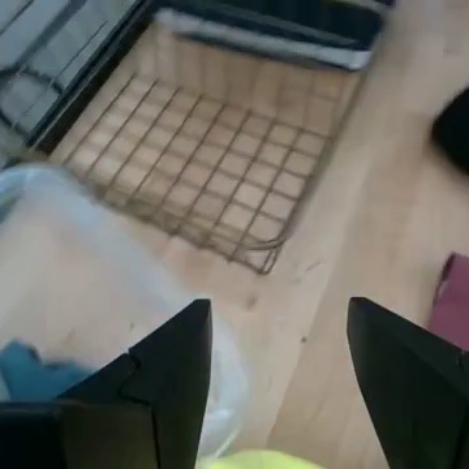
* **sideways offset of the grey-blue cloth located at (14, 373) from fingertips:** 16cm left
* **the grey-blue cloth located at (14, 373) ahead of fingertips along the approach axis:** 14cm
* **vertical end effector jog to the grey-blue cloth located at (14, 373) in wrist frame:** 13cm down
